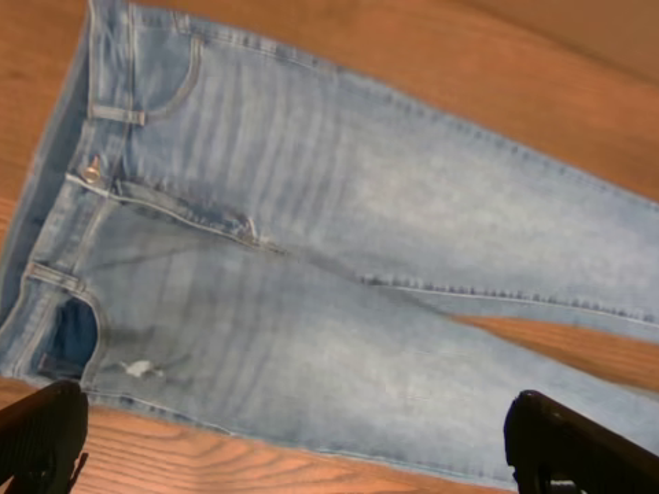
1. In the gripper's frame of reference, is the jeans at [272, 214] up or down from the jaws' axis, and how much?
9.8 cm down.
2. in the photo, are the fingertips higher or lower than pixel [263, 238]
Lower.
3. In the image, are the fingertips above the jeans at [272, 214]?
No.
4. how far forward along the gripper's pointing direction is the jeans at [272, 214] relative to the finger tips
Roughly 35.4 cm.
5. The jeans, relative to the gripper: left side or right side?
Left.
